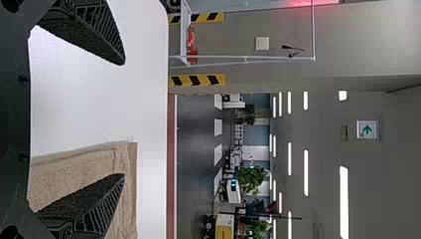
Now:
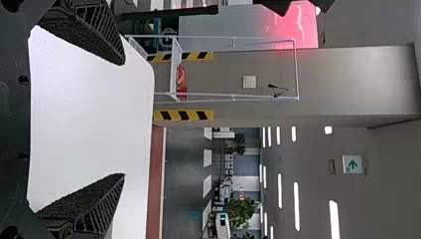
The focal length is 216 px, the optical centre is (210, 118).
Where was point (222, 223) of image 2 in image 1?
[233, 189]
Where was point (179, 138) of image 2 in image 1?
[190, 108]
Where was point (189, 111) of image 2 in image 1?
[200, 75]
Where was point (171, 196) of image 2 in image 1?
[184, 162]
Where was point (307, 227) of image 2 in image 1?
[315, 192]
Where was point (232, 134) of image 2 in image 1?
[242, 104]
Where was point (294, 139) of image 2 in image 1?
[306, 108]
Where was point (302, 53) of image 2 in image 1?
[320, 9]
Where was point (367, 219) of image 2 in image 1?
[378, 183]
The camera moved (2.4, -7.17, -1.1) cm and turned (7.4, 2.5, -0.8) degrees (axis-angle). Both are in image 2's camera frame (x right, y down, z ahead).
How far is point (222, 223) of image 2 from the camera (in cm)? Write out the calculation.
Same point in image 1: (233, 189)
Lens distortion: small
Corrected for the turn = (233, 189) rotated by (-7.4, -2.5, 0.8) degrees = (223, 221)
Disparity in y = 221 - 223 = -2 px, too small to triangulate
Depth: about 696.9 cm
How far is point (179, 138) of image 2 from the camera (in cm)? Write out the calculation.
Same point in image 1: (190, 108)
Lens distortion: small
Corrected for the turn = (190, 108) rotated by (-7.4, -2.5, 0.8) degrees = (180, 136)
Disparity in y = 136 - 138 = -2 px, too small to triangulate
Depth: about 396.2 cm
